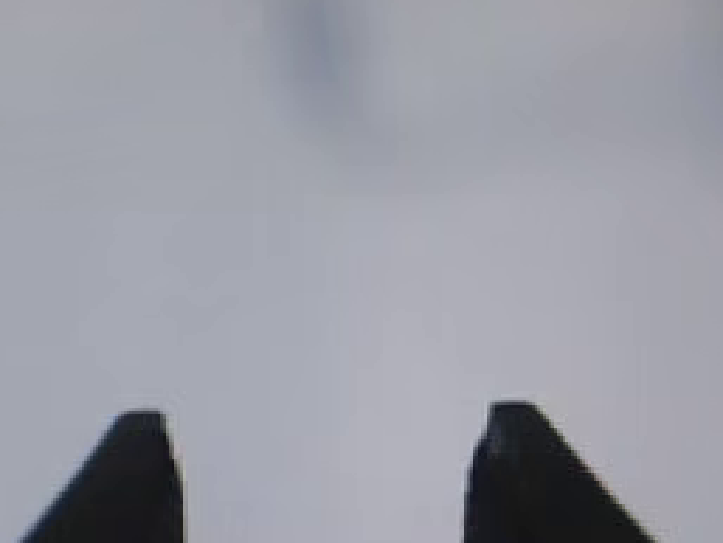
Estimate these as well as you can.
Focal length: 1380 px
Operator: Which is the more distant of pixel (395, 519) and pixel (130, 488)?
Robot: pixel (395, 519)
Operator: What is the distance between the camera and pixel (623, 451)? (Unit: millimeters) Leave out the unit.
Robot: 331
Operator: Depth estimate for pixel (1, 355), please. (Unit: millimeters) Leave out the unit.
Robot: 351
